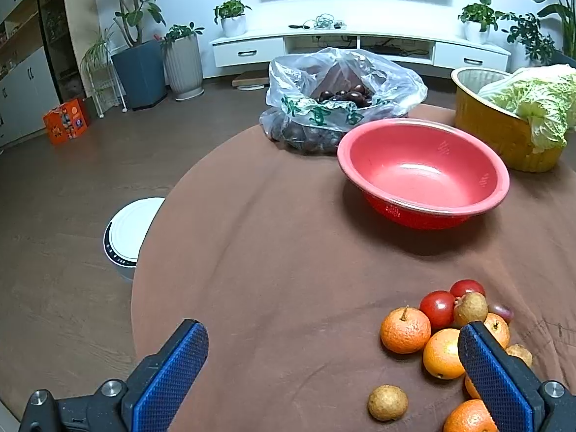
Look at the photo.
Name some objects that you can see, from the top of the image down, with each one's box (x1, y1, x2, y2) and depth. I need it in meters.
1. green potted plant: [502, 13, 555, 70]; 1.397 m
2. green potted plant: [161, 22, 204, 101]; 1.754 m
3. white tv cabinet: [212, 27, 510, 71]; 1.617 m
4. clear plastic bag: [259, 48, 427, 153]; 0.389 m
5. yellow pot: [452, 67, 563, 172]; 0.374 m
6. red plastic basin: [337, 119, 510, 229]; 0.389 m
7. white trash can: [103, 197, 164, 281]; 0.561 m
8. red tomato: [450, 279, 485, 297]; 0.239 m
9. red tomato: [419, 290, 455, 330]; 0.223 m
10. small brown potato: [454, 292, 488, 328]; 0.205 m
11. small brown potato: [506, 344, 533, 368]; 0.196 m
12. small brown potato: [367, 385, 408, 422]; 0.179 m

